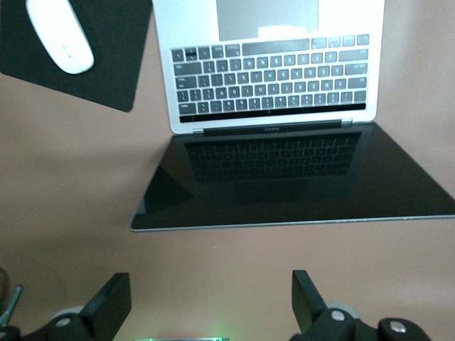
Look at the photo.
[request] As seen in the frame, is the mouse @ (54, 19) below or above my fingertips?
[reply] above
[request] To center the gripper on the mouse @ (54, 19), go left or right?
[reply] left
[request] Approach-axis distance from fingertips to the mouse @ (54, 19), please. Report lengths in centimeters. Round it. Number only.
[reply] 23
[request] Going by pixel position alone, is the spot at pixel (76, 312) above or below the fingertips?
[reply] below
